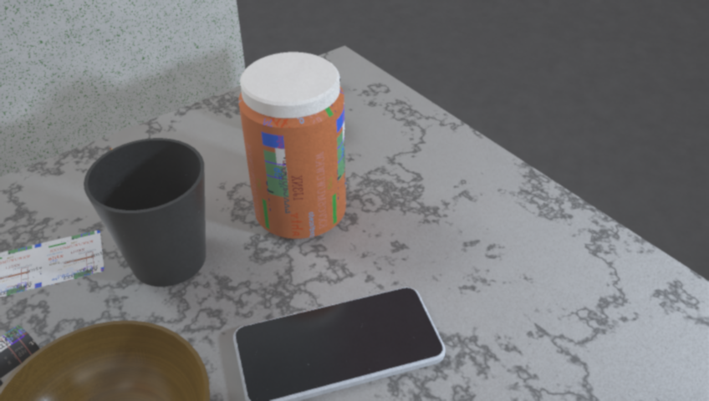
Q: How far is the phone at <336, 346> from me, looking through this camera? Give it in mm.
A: The phone at <336, 346> is at a depth of 498 mm.
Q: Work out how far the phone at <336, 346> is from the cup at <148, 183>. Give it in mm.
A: The real-world distance between the phone at <336, 346> and the cup at <148, 183> is approximately 215 mm.
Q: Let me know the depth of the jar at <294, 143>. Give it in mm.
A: The jar at <294, 143> has a depth from the camera of 516 mm.
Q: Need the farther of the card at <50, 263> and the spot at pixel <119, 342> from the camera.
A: In terms of distance to the camera, between the card at <50, 263> and the spot at pixel <119, 342> the larger belongs to the card at <50, 263>.
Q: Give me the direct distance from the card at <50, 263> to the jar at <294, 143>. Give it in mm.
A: The jar at <294, 143> lies at a distance from the card at <50, 263> of about 245 mm.
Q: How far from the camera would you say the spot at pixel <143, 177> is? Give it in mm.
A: From where the picture was taken, the spot at pixel <143, 177> is about 559 mm away.
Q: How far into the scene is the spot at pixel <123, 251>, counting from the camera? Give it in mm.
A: The distance between the lens and the spot at pixel <123, 251> is 525 mm.
